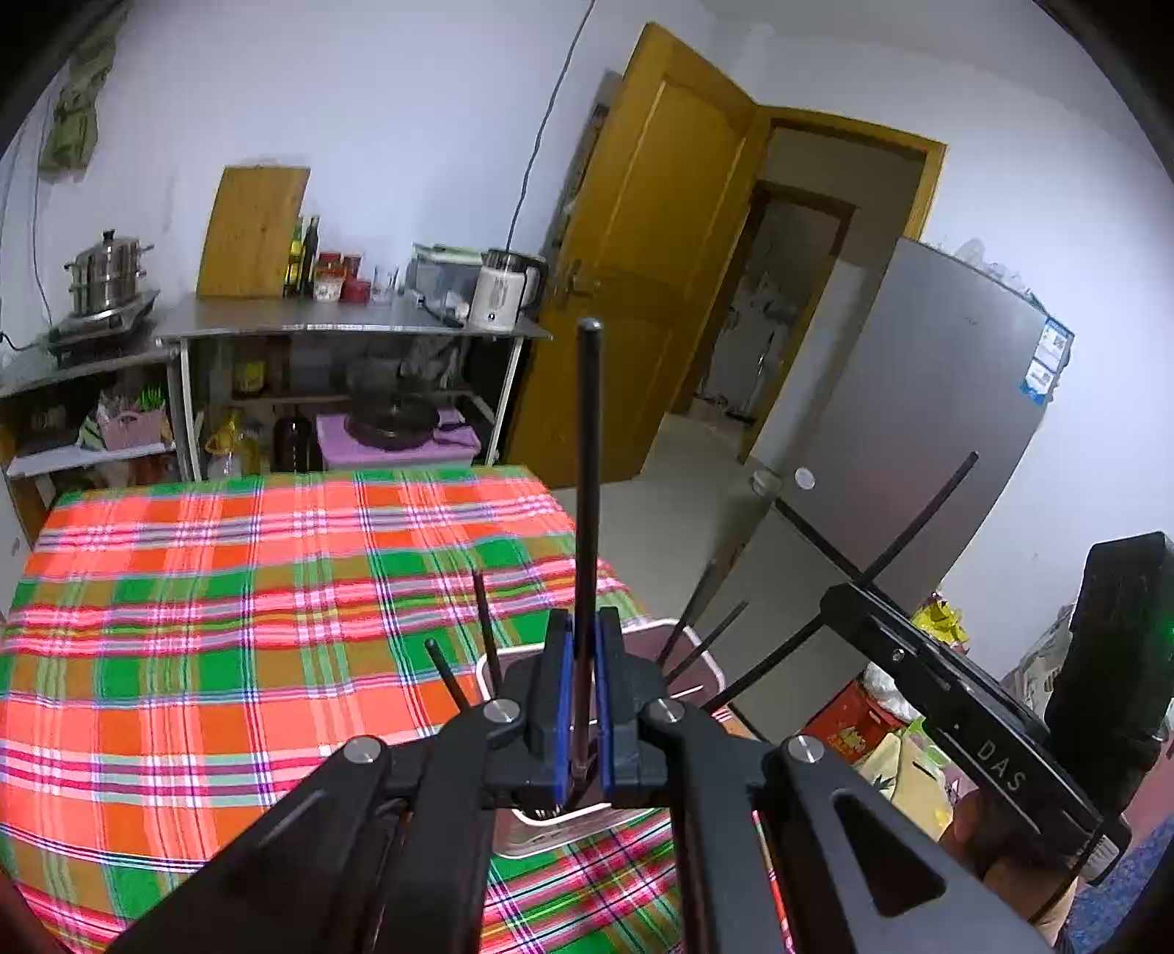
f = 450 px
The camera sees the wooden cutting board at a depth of 90.7 cm.
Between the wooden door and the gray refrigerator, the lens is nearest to the gray refrigerator.
